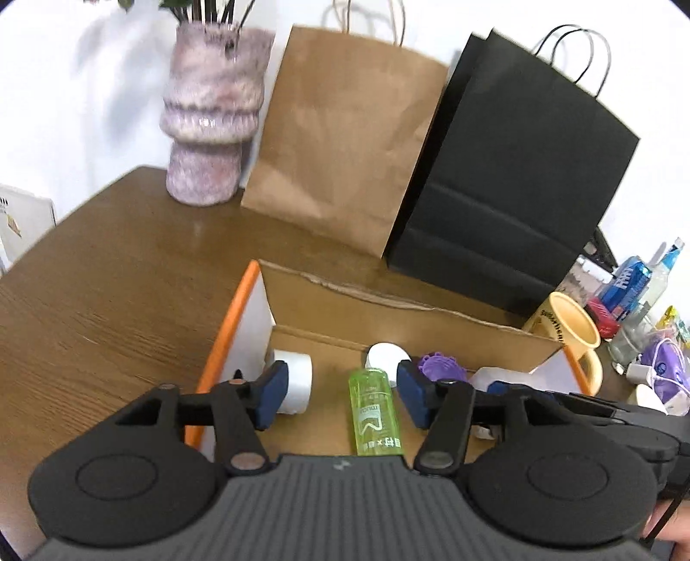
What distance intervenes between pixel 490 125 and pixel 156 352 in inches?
15.49

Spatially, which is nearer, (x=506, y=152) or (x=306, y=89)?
(x=506, y=152)

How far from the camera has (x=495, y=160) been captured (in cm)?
31.6

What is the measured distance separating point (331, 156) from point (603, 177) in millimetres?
355

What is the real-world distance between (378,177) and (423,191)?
60 millimetres

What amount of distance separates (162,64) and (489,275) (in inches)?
23.14

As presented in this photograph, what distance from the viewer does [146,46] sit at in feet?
1.079

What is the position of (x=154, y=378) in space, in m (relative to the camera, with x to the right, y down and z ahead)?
(-0.145, 0.069, 0.209)

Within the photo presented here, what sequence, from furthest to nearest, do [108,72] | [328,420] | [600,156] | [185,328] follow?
[108,72] > [600,156] > [185,328] > [328,420]

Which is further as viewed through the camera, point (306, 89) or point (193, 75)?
point (306, 89)

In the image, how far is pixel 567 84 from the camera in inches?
9.53

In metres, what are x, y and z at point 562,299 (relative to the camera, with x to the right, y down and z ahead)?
(0.293, 0.015, 0.359)

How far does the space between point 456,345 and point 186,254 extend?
294 mm

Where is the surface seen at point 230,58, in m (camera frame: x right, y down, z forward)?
(-0.123, -0.247, 0.266)

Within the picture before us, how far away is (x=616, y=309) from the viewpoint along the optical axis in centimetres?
47.8

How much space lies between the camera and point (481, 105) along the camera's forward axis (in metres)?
0.282

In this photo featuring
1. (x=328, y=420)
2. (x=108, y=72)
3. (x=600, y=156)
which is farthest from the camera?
(x=108, y=72)

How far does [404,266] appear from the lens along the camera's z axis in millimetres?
412

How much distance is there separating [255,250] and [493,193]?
0.288 m

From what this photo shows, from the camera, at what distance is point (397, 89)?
1.051ft

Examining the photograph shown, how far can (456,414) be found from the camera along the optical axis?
0.262 ft

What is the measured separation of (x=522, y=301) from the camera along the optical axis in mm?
421
